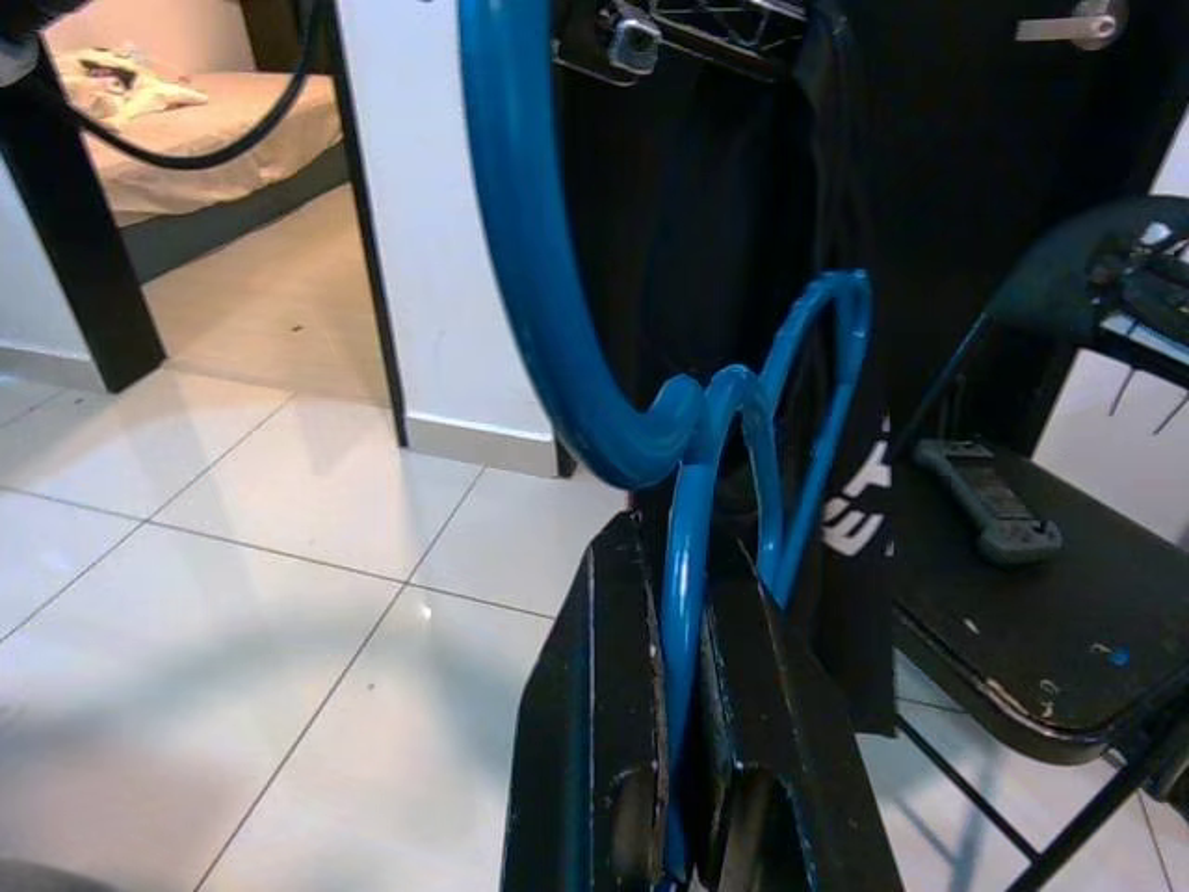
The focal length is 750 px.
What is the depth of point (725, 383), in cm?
10.1
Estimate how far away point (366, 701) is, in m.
0.980
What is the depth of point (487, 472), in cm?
137.7
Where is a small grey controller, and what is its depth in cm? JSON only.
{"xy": [1013, 537], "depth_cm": 78.7}
